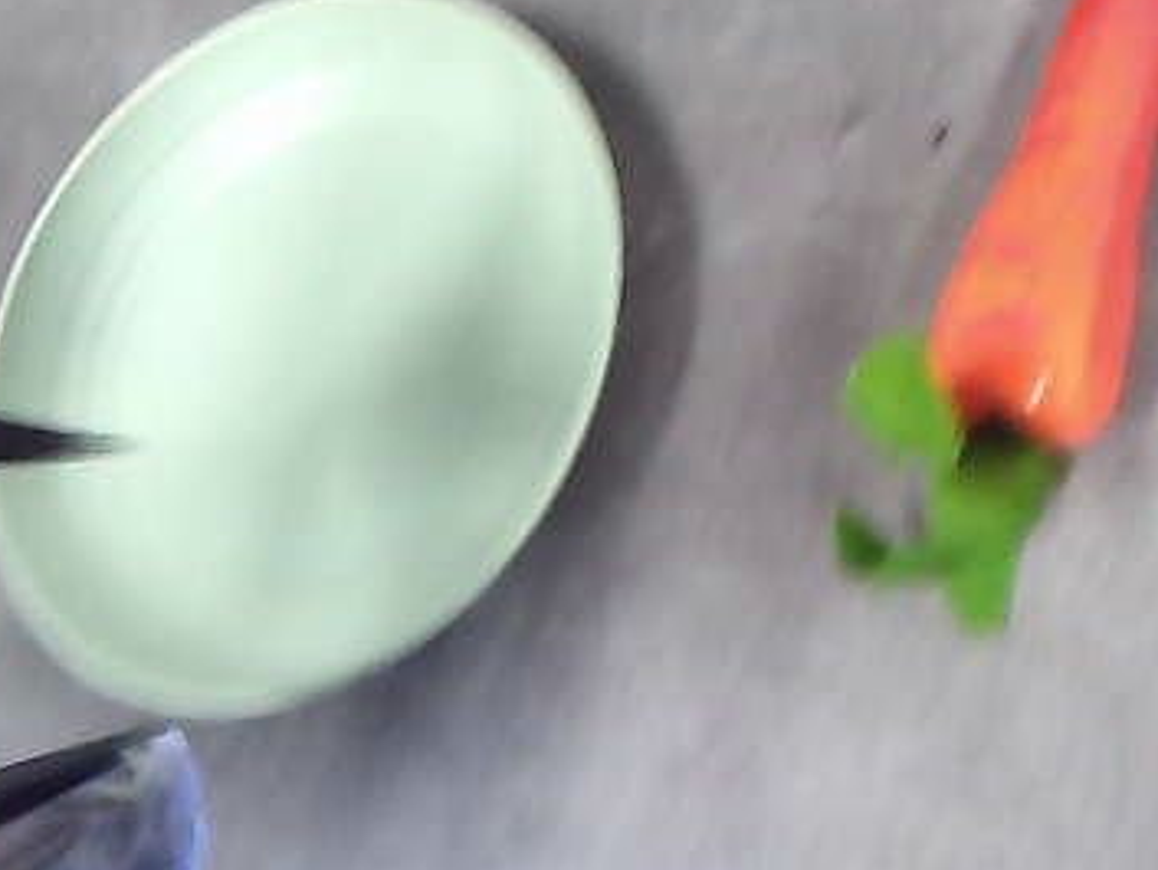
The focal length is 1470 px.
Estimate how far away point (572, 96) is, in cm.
38.4
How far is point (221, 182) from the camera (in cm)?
45.5
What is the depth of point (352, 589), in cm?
39.6
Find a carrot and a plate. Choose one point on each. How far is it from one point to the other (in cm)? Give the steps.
Carrot: pixel (1034, 313), depth ≈ 30.6 cm
Plate: pixel (319, 270), depth ≈ 43.1 cm
Gap in the image plane ≈ 18.3 cm
Depth gap = 43.1 - 30.6 = 12.5 cm
Straight-line distance = sqrt(gap in the image plane^2 + depth gap^2) = sqrt(18.3^2 + 12.5^2) = 22.2 cm
